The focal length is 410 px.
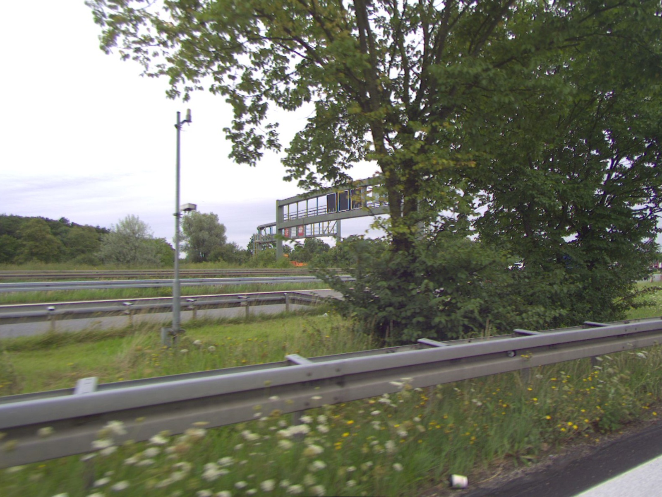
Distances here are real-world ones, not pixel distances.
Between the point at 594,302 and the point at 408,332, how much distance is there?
6828mm

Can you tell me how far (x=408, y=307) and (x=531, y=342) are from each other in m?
1.53

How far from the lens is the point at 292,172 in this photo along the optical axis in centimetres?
685

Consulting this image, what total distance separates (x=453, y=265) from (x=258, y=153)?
3979 millimetres

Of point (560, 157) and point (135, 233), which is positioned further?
point (135, 233)

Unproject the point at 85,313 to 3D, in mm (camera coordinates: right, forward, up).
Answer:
(-4970, 8454, -1277)

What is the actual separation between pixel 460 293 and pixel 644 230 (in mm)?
9048

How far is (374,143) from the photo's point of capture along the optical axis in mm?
5327

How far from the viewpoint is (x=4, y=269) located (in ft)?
101

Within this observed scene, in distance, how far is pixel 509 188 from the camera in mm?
9697

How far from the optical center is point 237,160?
7266 millimetres

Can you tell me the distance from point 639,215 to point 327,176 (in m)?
8.77

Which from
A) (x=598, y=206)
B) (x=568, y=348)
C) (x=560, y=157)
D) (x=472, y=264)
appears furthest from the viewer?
(x=560, y=157)

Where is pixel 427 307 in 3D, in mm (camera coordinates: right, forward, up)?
(1172, 4910, -689)

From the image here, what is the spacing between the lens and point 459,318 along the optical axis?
16.4ft

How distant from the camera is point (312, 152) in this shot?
697 centimetres

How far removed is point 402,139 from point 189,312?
21.0 feet

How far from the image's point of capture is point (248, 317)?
1022 centimetres

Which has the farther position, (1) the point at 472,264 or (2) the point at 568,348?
(1) the point at 472,264

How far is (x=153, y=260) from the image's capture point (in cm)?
3565

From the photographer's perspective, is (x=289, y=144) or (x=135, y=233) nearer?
(x=289, y=144)

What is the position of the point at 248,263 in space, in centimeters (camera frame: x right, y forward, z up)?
(-895, 4439, -154)

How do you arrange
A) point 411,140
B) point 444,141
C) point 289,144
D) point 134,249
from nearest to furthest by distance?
point 411,140, point 444,141, point 289,144, point 134,249
